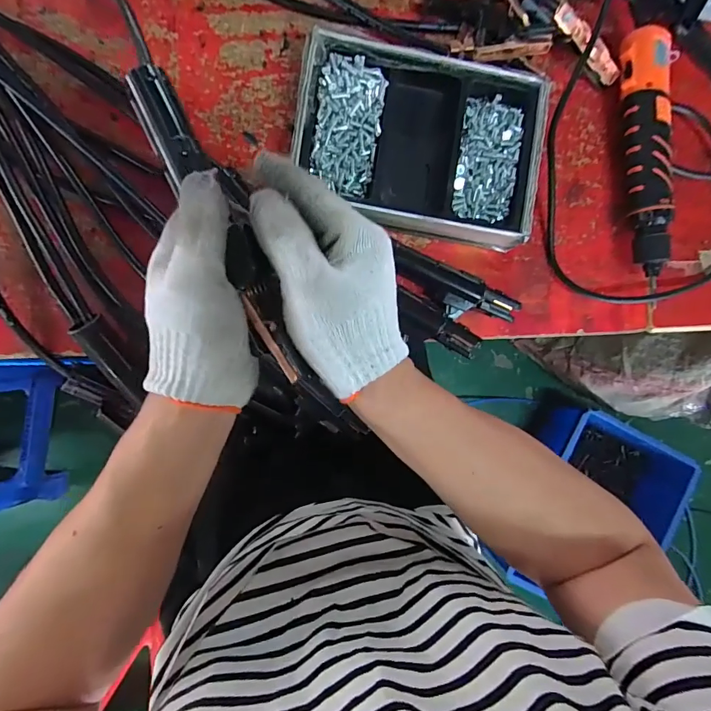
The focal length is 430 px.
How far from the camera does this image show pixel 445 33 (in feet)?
1.373

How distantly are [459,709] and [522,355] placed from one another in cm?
111.5

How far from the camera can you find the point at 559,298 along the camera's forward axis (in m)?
0.441

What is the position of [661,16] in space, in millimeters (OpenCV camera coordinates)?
(312, -345, 436)

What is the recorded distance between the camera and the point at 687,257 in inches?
17.94

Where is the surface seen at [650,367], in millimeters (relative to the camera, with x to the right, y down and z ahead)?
(629, 26, 912)

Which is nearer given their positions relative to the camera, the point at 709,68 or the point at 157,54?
the point at 157,54

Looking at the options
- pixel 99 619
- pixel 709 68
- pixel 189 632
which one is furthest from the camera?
pixel 709 68

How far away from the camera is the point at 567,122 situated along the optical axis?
437mm

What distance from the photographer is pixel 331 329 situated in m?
0.242

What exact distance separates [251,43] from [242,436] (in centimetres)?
38.7

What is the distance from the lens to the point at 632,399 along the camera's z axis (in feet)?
3.236

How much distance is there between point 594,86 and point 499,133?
0.405 feet

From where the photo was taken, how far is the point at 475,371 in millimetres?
1251

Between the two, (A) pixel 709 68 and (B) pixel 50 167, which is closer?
(B) pixel 50 167

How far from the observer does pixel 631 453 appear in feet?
4.020

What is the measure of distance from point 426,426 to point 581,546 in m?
0.129

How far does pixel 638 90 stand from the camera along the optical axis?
40.8 centimetres

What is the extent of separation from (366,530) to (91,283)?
0.315 m

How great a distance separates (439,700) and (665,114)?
1.663ft

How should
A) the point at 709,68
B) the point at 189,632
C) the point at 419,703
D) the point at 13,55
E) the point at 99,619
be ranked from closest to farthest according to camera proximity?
the point at 419,703 < the point at 99,619 < the point at 189,632 < the point at 13,55 < the point at 709,68

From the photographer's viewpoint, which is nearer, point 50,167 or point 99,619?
point 99,619

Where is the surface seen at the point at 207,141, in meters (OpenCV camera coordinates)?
(-0.139, -0.202, 0.404)
